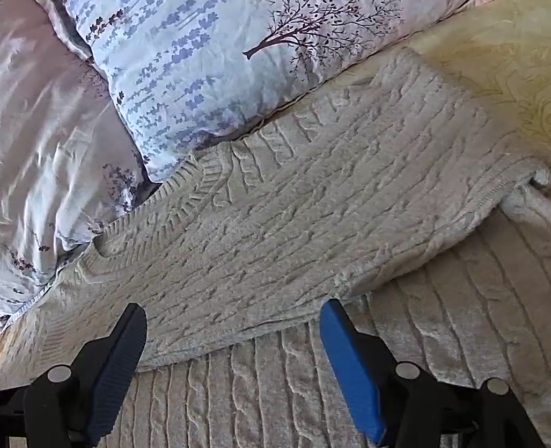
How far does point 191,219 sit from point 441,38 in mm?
253

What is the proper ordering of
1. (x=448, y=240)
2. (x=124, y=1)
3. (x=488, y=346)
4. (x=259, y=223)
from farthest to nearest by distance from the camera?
(x=124, y=1) → (x=259, y=223) → (x=448, y=240) → (x=488, y=346)

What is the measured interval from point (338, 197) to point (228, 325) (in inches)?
3.46

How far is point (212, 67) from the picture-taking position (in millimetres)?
246

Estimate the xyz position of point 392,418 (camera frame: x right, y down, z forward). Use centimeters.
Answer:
(2.9, 4.5, 6.5)

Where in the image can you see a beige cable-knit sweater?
[288, 438]

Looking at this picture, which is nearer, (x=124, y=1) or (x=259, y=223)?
(x=259, y=223)

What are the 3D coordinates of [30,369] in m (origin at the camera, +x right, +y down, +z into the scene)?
(-0.258, 0.160, 0.259)

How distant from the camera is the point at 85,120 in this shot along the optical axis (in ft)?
1.01

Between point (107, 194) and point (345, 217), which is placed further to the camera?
point (107, 194)

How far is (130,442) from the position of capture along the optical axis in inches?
5.60

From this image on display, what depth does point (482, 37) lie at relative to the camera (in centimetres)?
18.7

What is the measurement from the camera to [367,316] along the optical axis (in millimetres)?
125

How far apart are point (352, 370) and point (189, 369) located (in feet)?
0.34

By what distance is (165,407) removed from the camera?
0.488ft

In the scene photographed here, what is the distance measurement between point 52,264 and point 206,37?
346 millimetres

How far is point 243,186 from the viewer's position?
23.5 cm

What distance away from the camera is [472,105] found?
0.15 m
